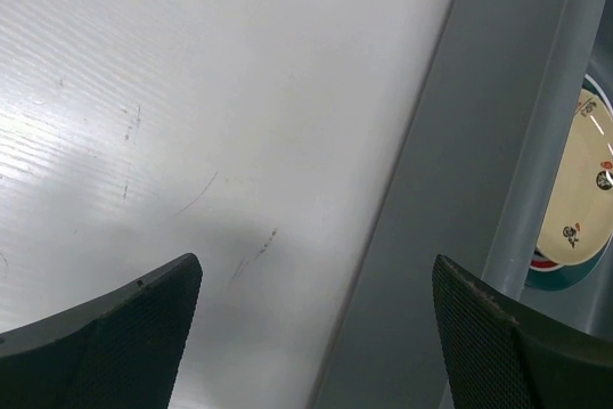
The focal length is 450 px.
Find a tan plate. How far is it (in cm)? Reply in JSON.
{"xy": [586, 202], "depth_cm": 40.8}
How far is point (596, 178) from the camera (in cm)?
41.3
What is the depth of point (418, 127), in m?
0.323
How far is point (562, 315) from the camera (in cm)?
45.2
